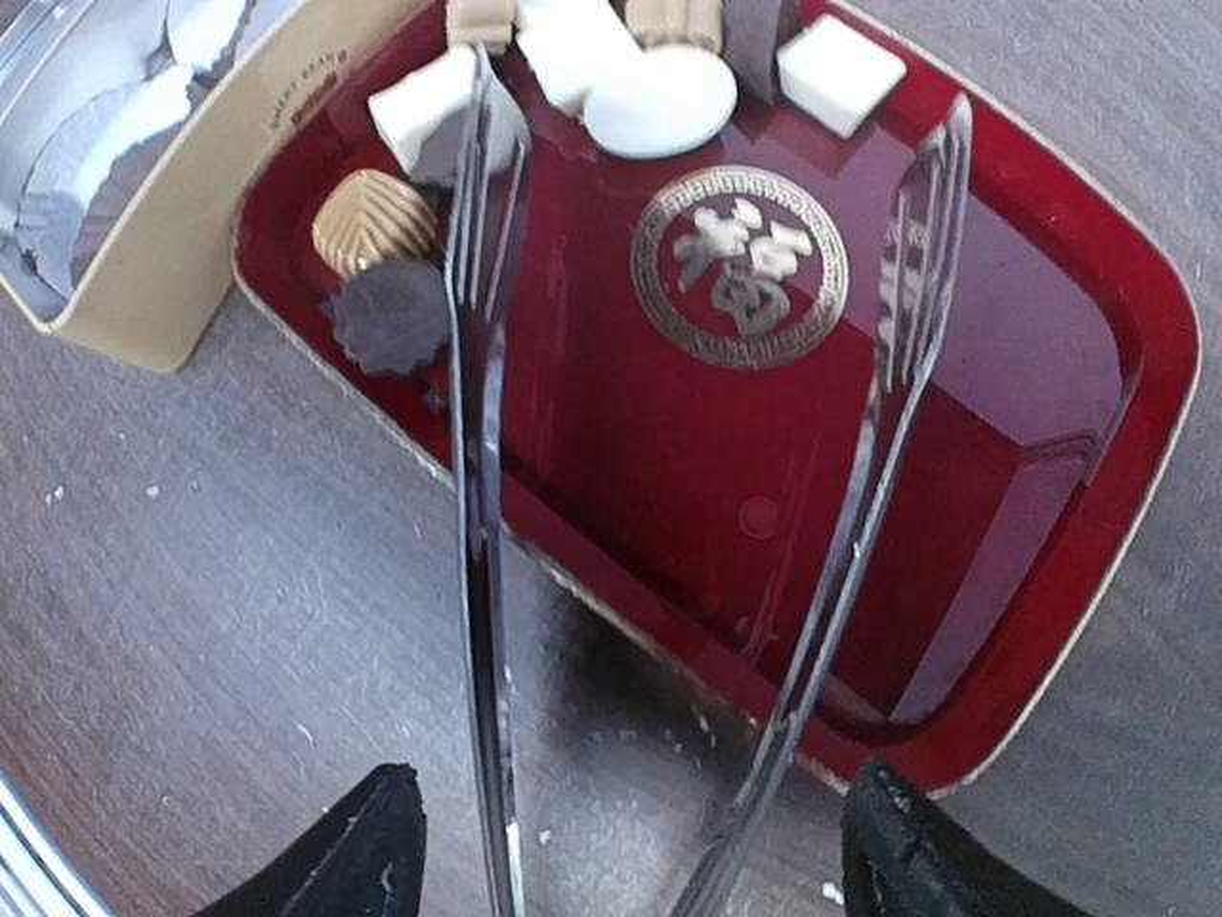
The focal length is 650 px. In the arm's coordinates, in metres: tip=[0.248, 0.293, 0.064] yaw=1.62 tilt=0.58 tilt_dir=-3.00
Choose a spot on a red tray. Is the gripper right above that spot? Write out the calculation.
Red tray: at (676, 472)
Going straight down, the gripper lands at: (646, 721)
Error right in the picture ≈ 0.008 m
Error up in the picture ≈ 0.059 m
Picture right, in the arm's axes = (cos(yaw), sin(yaw)) = (cos(1.62), sin(1.62)) = (-0.049, 0.999)
Picture up, in the arm's axes = (-sin(yaw), cos(yaw)) = (-0.999, -0.049)
Move = error right · picture right + error up · picture up = 0.008 · (-0.049, 0.999) + 0.059 · (-0.999, -0.049) = (-0.059, 0.005) m
New position = tip + move = (0.248, 0.293) + (-0.059, 0.005) = (0.189, 0.298) m
Length of the move = √((-0.059)² + 0.005²) = 0.059 m
Lined up (within 0.02 m)? 0.059 ≥ 0.02, so no
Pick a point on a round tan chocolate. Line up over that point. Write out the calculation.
Round tan chocolate: at (375, 218)
Going straight down, the gripper lands at: (646, 721)
Error right in the picture ≈ -0.062 m
Error up in the picture ≈ 0.120 m
Picture right, in the arm's axes = (cos(yaw), sin(yaw)) = (cos(1.62), sin(1.62)) = (-0.049, 0.999)
Picture up, in the arm's axes = (-sin(yaw), cos(yaw)) = (-0.999, -0.049)
Move = error right · picture right + error up · picture up = -0.062 · (-0.049, 0.999) + 0.120 · (-0.999, -0.049) = (-0.117, -0.068) m
New position = tip + move = (0.248, 0.293) + (-0.117, -0.068) = (0.131, 0.225) m
Length of the move = √((-0.117)² + (-0.068)²) = 0.135 m
Lined up to begin with (within 0.02 m)? 0.135 ≥ 0.02, so no
